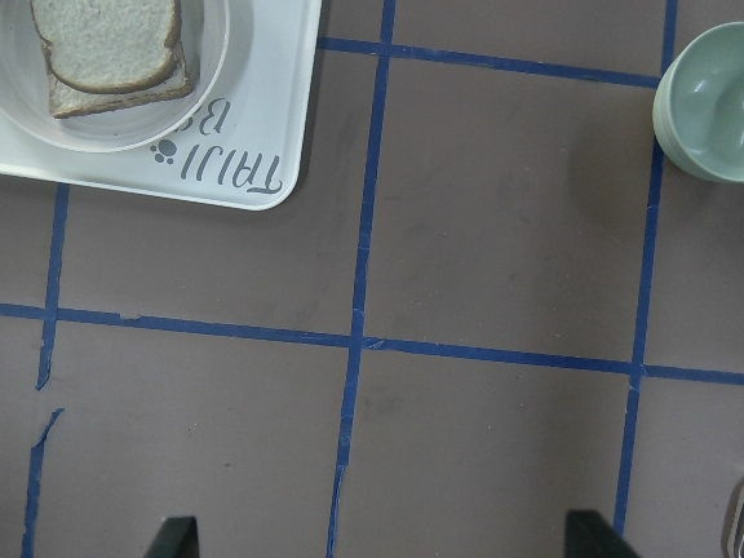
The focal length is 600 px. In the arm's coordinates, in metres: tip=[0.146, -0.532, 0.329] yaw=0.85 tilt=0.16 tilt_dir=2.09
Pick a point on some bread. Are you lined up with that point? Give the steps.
Bread: at (105, 45)
Going straight down, the gripper lands at: (329, 398)
Offset right in the image ≈ -0.158 m
Offset up in the image ≈ 0.267 m
Image right, in the arm's axes = (cos(yaw), sin(yaw)) = (cos(0.85), sin(0.85)) = (0.660, 0.751)
Image up, in the arm's axes = (-sin(yaw), cos(yaw)) = (-0.751, 0.660)
Move = offset right * image right + offset up * image up = -0.158 * (0.660, 0.751) + 0.267 * (-0.751, 0.660) = (-0.305, 0.058) m
Target = tip + move = (0.146, -0.532) + (-0.305, 0.058) = (-0.159, -0.474) m
Distance to move = sqrt((-0.305)^2 + 0.058^2) = 0.310 m
Lined up (within 0.02 m)? 0.310 >= 0.02, so no
